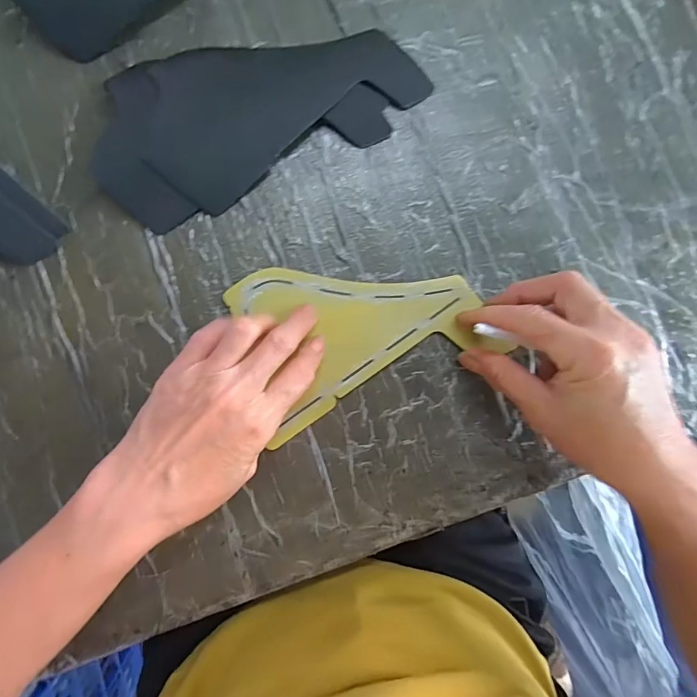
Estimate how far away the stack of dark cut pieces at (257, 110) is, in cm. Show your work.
Endpoints: (95, 180), (397, 45)
Real span ≈ 22.8 cm
Span in pixels = sqrt((397 - 95)^2 + (180 - 45)^2) = 331 px
Focal length ≈ 420 px
Depth = focal length * real span / span in pixels = 420 * 22.8 / 331 = 28.9 cm
